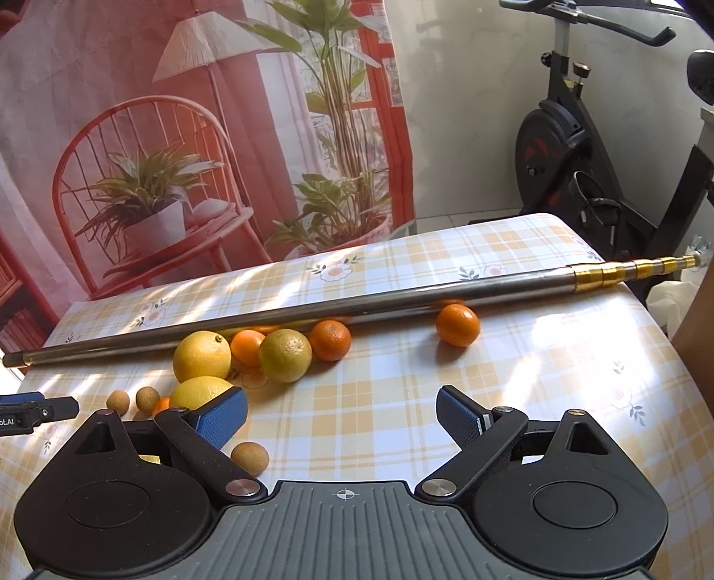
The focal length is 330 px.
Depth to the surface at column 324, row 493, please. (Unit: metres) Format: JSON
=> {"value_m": 0.057}
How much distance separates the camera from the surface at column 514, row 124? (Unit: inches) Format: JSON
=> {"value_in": 41.5}
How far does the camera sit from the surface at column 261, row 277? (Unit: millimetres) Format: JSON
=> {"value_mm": 435}
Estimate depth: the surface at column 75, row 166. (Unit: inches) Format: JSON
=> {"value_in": 17.4}
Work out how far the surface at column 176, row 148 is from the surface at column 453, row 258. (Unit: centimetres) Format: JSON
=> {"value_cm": 56.4}
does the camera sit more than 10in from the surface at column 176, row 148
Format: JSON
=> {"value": true}
